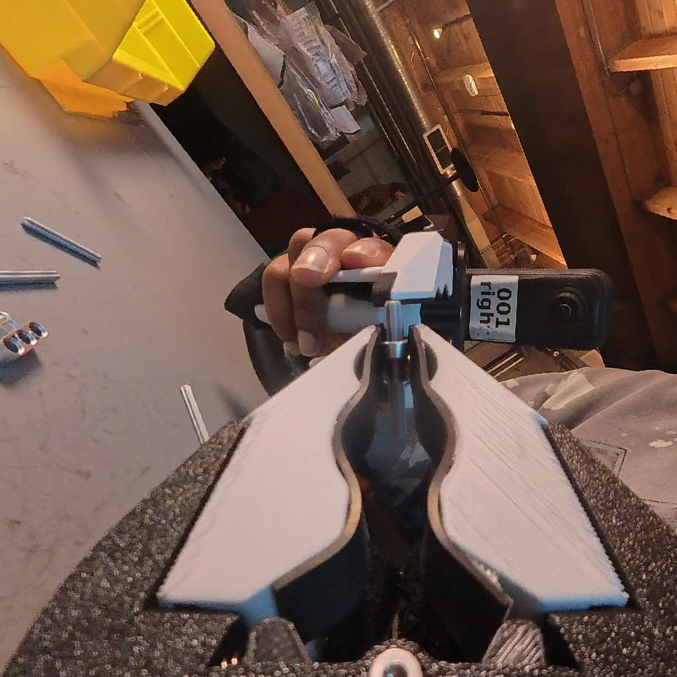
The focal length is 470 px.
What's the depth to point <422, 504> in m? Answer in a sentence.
It's 0.445 m away.

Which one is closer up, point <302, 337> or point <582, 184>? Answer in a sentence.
Point <302, 337> is closer to the camera.

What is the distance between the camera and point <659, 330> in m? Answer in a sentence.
That's 4.452 m.

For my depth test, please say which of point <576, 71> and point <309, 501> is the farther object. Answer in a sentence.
Point <576, 71> is farther.

